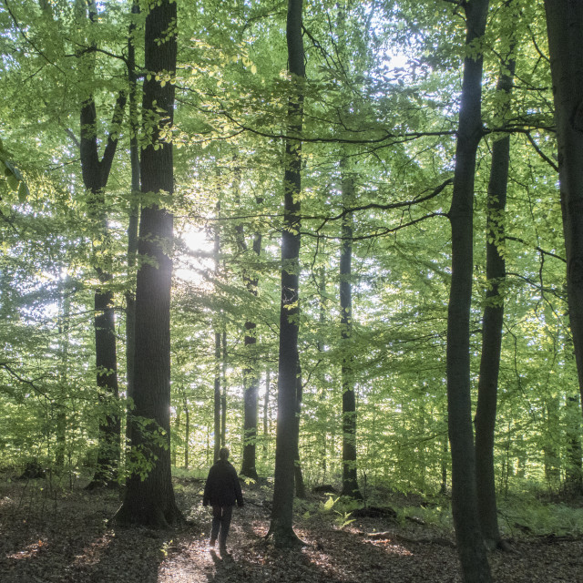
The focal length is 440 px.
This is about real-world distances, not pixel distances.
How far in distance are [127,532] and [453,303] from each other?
6006mm

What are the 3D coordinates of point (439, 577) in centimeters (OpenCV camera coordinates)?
(209, 404, 621)

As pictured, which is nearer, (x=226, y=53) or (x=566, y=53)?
(x=566, y=53)

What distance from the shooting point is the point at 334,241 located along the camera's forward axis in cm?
1248

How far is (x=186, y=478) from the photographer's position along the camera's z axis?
582 inches

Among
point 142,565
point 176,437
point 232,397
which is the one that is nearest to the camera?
point 142,565

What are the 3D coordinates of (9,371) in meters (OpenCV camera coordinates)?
(-3.69, 1.04, 5.74)

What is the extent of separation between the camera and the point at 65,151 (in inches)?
595

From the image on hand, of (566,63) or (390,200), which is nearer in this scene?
(566,63)

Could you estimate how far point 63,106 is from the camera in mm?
8719

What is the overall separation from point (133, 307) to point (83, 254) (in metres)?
2.47

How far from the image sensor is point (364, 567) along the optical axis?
21.6ft

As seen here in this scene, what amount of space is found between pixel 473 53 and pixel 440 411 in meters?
11.1

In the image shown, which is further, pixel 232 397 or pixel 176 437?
pixel 232 397

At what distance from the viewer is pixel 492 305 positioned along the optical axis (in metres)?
6.60

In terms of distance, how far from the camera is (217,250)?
11.3 meters

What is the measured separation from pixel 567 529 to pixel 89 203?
11.7 metres

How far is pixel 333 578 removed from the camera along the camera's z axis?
19.6 ft

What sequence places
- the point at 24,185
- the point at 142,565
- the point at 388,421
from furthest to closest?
the point at 388,421
the point at 142,565
the point at 24,185

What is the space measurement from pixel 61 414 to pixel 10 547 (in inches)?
67.6

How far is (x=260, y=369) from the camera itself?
13.3 m

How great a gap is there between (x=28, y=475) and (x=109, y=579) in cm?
836

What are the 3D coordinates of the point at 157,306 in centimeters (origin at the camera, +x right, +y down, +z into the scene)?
(-242, 27, 789)
